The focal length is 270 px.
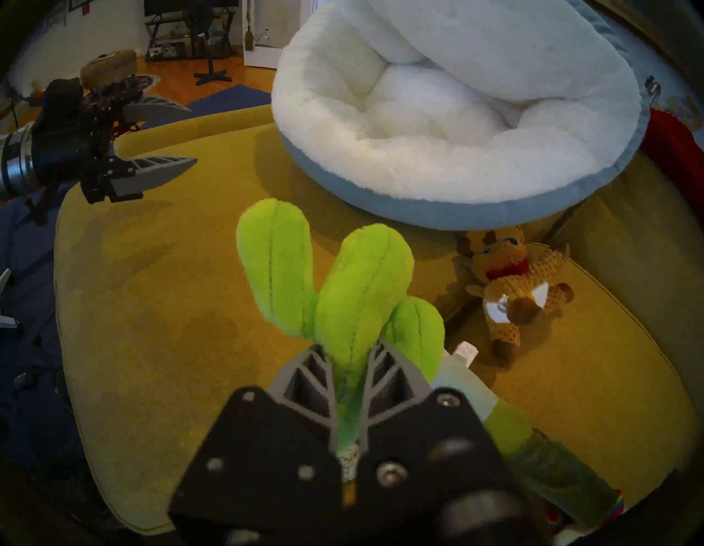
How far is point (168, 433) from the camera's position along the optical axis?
7.82 inches

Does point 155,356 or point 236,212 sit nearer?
point 155,356

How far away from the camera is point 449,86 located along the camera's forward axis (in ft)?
1.299

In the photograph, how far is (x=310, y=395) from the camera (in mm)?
83

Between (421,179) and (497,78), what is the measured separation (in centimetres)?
16.7

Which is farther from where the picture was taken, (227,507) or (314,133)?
(314,133)

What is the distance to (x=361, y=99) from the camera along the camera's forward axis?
48.8cm

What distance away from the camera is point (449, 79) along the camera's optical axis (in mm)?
399

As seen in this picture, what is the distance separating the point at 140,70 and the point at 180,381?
4.405 m

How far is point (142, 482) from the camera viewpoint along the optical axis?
0.175 m

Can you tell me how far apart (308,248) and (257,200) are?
0.992 ft

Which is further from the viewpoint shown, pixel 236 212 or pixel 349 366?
pixel 236 212

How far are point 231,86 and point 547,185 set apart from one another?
3109mm

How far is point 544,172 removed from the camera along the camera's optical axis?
229 millimetres

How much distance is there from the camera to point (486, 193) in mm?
243

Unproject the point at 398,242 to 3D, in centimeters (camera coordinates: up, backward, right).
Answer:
(1.2, -11.4, 2.2)

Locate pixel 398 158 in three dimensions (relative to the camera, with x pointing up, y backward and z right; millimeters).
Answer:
(116, -272, 54)
